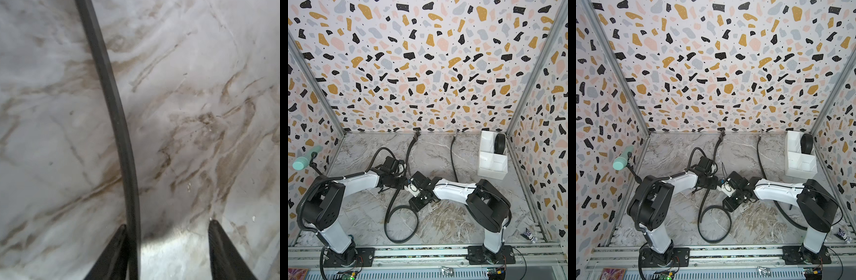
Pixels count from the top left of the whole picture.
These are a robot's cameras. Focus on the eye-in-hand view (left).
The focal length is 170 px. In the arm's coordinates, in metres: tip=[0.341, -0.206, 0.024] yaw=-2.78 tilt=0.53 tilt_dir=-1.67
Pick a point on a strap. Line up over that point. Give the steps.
Strap: at (109, 87)
Spot straight below the gripper: (160, 225)
Offset right in the image ~ -0.030 m
Offset up in the image ~ 0.077 m
Image right, in the arm's axes = (cos(yaw), sin(yaw)) = (cos(-2.78), sin(-2.78)) = (-0.935, -0.354)
Image up, in the arm's axes = (-sin(yaw), cos(yaw)) = (0.354, -0.935)
Move = offset right * image right + offset up * image up = -0.030 * (-0.935, -0.354) + 0.077 * (0.354, -0.935) = (0.055, -0.061) m
New position = tip + move = (0.341, -0.206) + (0.055, -0.061) = (0.396, -0.267) m
Distance to move = sqrt(0.055**2 + (-0.061)**2) = 0.082 m
Lined up before moving (within 0.02 m)? 0.082 >= 0.02, so no
